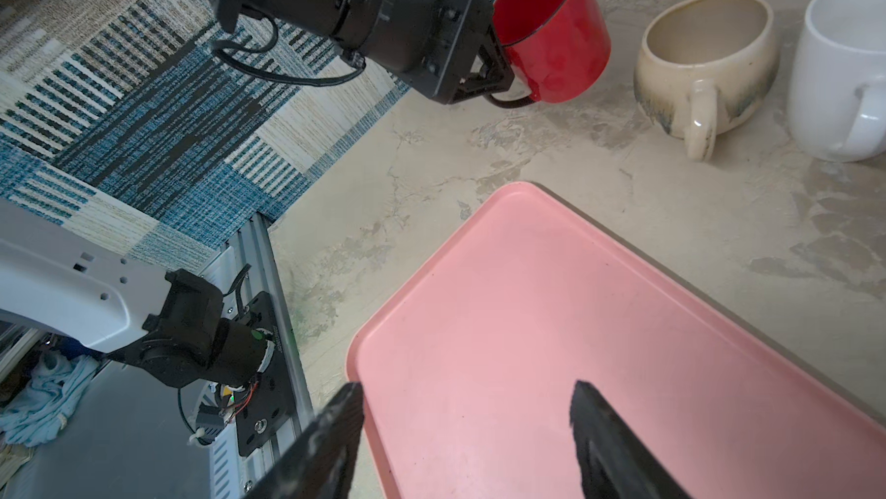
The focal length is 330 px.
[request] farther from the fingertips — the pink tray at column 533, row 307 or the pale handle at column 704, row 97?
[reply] The pale handle.
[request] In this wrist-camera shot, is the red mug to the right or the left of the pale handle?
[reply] Left.
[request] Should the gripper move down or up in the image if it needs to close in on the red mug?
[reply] Up.
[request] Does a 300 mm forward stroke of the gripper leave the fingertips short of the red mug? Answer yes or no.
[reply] No.
